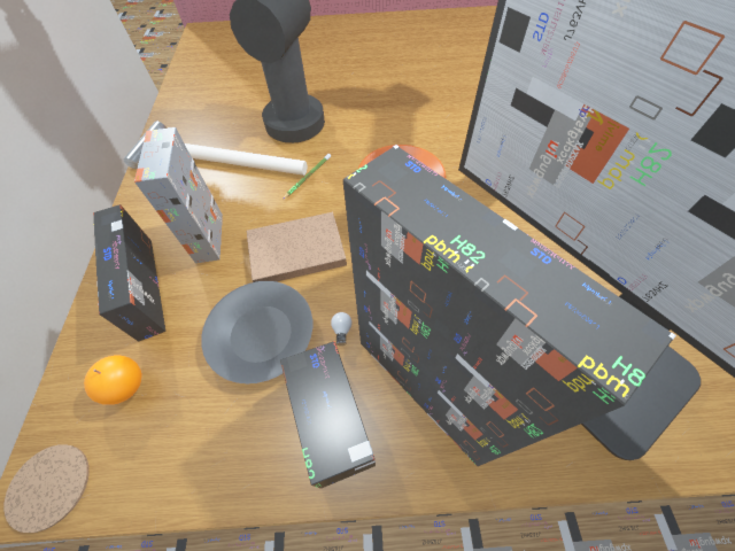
Prompt: What is the Euclidean distance between the box near (485, 313) and the coaster near (46, 488)?
Response: 530mm

Prompt: How far away does the box near (485, 313) sit from the point where this was shot?
Response: 217mm

Prompt: What is the distance between point (725, 122) and point (334, 261), measured point to point?
Response: 433mm

Prompt: What's the camera-distance offset of point (581, 248) beyond point (725, 122)?
Response: 154mm

